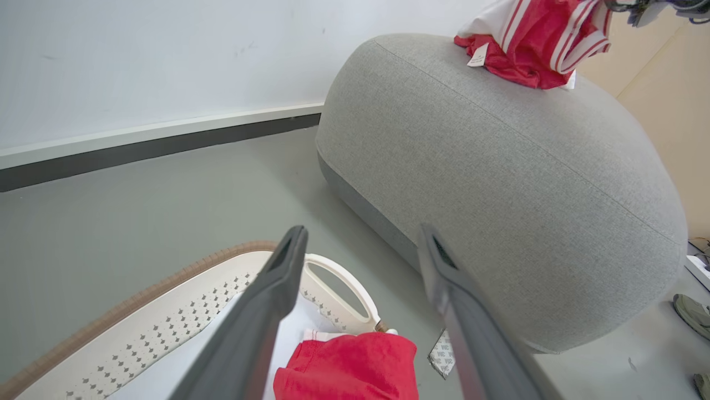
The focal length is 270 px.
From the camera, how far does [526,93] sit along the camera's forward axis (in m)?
0.37

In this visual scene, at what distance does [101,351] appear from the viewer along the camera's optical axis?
210 millimetres

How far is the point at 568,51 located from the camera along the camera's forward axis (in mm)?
322

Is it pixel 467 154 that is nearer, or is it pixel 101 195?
pixel 467 154

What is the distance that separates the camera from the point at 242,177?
0.58 metres

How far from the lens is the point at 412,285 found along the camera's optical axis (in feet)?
1.74

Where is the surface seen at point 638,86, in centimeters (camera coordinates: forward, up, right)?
(107.2, 54.0, 120.5)

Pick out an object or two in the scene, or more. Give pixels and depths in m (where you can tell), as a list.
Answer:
- red jersey (532, 39): 0.326 m
- shoe (693, 313)
- seat (499, 167): 0.337 m
- dark baseboard (139, 150): 0.500 m
- garment (355, 366): 0.264 m

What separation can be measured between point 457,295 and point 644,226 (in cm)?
36.4

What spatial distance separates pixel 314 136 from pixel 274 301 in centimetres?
74.8

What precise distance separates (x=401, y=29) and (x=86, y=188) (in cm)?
84.9

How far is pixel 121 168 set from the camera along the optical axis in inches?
19.19

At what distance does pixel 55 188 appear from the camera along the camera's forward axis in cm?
41.7

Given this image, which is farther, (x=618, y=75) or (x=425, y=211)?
(x=618, y=75)

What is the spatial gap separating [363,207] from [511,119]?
281 millimetres

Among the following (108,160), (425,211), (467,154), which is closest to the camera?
(467,154)

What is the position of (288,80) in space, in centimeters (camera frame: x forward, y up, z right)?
(64.6, 32.0, -16.2)

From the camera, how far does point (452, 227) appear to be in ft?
1.29
